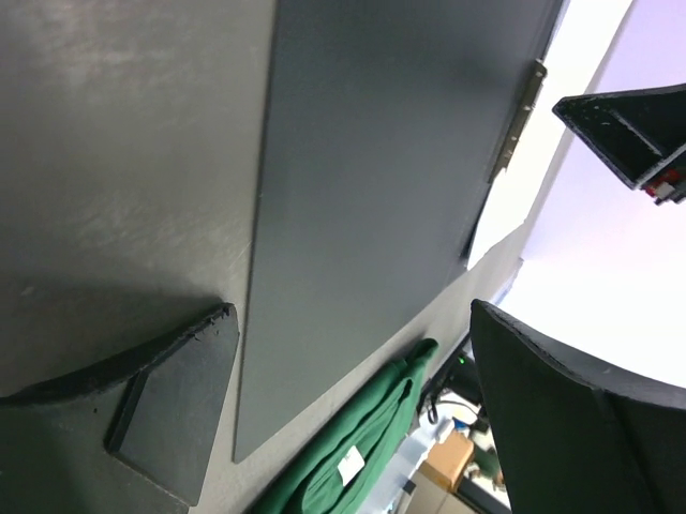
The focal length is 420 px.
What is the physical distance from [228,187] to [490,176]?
0.900 feet

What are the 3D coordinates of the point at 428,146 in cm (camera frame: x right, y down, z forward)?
(4.2, -5.9, 22.0)

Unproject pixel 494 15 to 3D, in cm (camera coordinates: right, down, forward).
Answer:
(7.4, -12.3, 21.0)

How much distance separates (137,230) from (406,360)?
0.34 meters

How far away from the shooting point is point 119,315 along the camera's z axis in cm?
11.2

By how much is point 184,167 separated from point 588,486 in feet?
0.36

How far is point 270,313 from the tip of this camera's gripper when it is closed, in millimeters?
41

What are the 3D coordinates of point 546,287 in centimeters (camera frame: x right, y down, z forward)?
(40.1, 6.1, 84.6)

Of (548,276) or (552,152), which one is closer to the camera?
(552,152)

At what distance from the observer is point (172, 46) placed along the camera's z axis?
0.294ft

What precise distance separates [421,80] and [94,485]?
178mm

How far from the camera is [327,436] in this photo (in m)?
0.30

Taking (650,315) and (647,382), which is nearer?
(647,382)

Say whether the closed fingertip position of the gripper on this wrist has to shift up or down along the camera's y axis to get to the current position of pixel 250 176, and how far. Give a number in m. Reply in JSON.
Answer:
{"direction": "up", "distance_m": 0.044}

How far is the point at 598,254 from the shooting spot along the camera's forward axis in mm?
744

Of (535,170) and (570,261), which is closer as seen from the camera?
(535,170)

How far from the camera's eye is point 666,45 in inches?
22.13

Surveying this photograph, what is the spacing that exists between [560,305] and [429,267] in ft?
2.11

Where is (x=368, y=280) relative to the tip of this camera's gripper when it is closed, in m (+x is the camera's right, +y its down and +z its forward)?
(0.010, -0.006, 0.090)

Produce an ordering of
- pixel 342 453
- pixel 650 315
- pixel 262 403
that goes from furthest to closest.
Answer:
1. pixel 650 315
2. pixel 342 453
3. pixel 262 403

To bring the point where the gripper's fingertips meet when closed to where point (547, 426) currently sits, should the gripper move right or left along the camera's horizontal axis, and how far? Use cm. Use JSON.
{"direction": "right", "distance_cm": 4.1}

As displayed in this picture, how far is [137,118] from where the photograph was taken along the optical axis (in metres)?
0.09

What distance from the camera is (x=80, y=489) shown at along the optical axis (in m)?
0.07

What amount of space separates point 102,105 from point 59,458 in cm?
6.5

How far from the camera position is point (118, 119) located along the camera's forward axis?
0.288 ft

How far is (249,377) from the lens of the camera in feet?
0.60

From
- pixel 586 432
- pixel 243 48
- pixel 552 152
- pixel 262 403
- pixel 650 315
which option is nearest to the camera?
pixel 586 432
